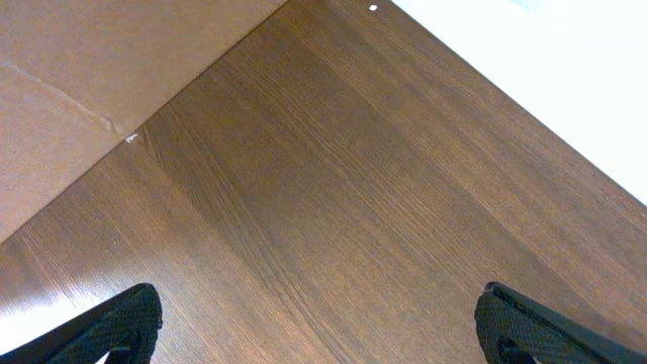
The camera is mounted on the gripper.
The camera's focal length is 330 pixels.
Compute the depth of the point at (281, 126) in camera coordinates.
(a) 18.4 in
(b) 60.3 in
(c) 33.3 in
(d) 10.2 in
(a)
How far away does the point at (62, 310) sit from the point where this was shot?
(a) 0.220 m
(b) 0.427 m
(b)
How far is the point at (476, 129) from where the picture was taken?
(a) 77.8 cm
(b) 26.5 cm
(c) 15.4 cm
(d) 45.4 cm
(d)
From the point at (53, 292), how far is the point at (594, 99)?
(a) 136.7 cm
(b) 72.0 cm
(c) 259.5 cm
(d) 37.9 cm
(b)
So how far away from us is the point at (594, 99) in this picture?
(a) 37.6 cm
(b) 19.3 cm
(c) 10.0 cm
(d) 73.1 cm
(a)
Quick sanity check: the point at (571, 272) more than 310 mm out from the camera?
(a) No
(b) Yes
(b)
